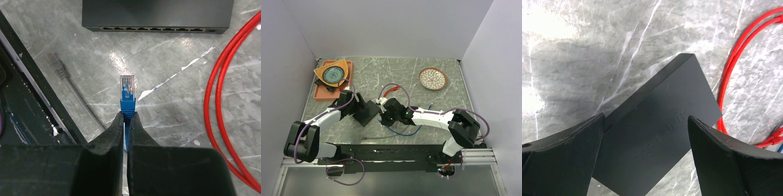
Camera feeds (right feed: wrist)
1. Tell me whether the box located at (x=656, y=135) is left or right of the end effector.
right
